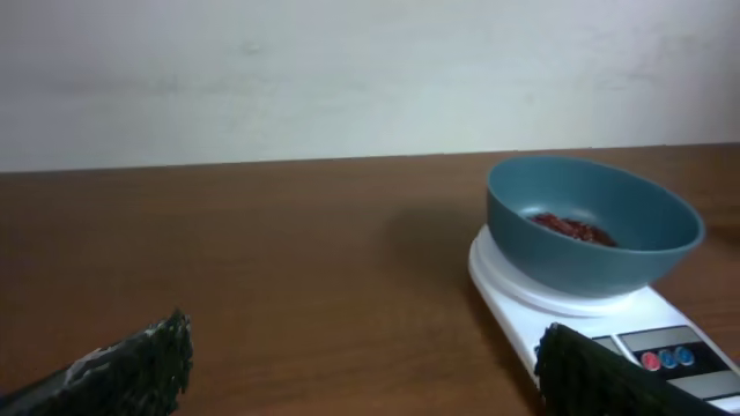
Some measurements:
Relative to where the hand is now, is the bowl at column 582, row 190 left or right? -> right
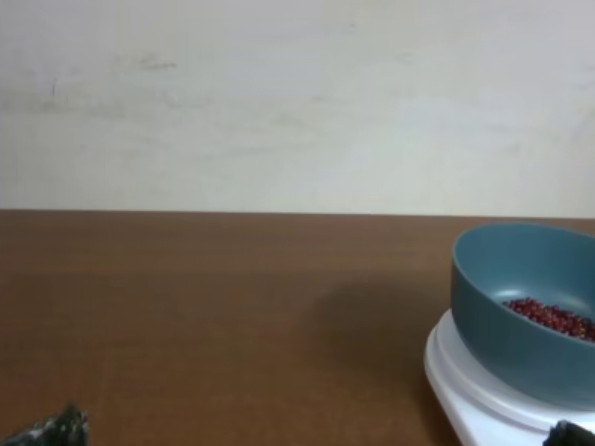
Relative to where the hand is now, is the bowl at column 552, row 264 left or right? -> right
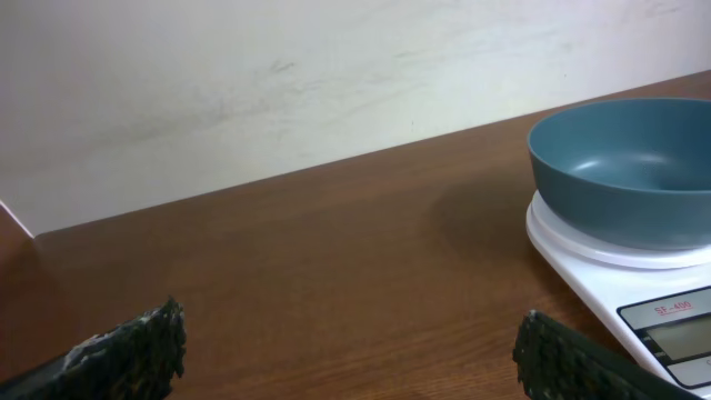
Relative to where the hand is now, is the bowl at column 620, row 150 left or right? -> right
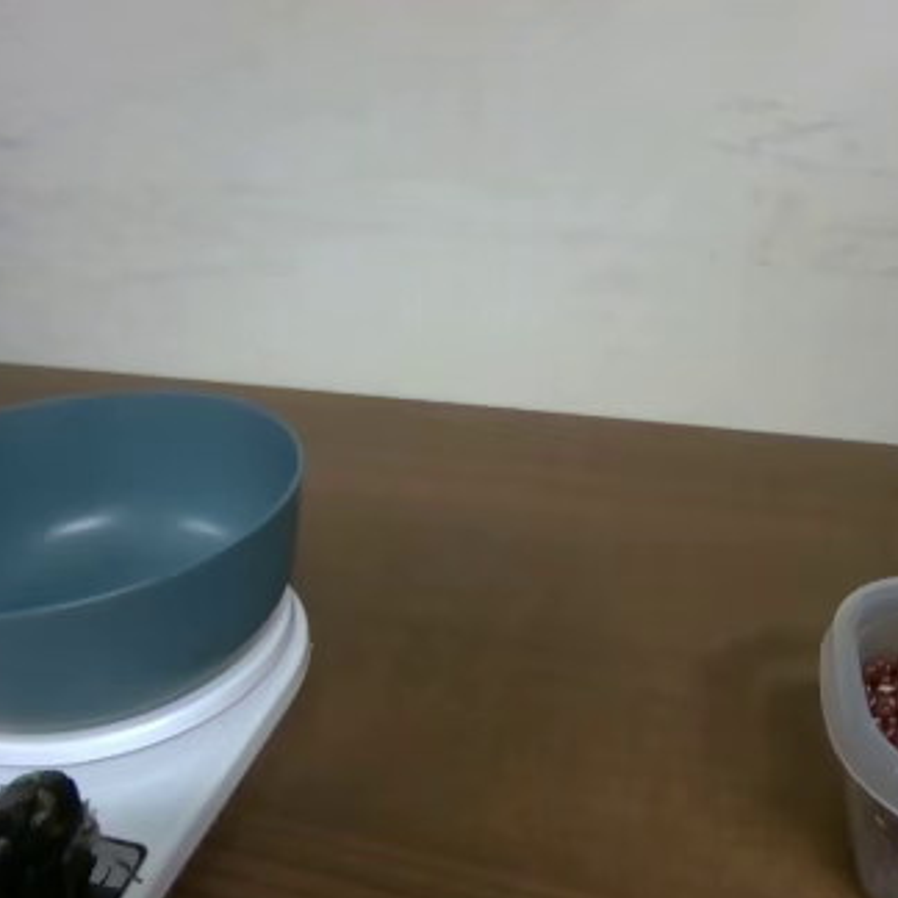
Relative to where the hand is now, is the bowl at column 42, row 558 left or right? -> left
